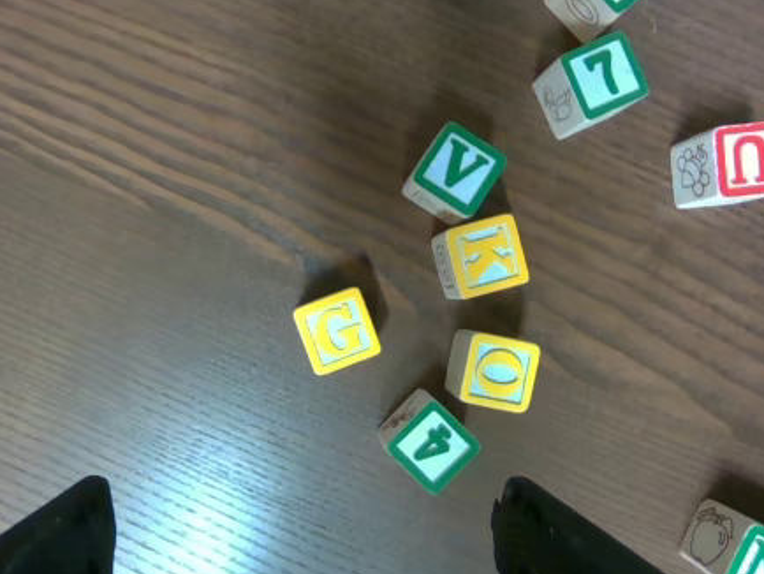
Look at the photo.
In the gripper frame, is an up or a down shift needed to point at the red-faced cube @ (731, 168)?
up
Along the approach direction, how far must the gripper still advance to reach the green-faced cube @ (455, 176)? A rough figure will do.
approx. 17 centimetres
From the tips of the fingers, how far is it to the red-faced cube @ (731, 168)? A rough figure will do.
approx. 25 centimetres
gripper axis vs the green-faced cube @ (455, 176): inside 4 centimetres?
no
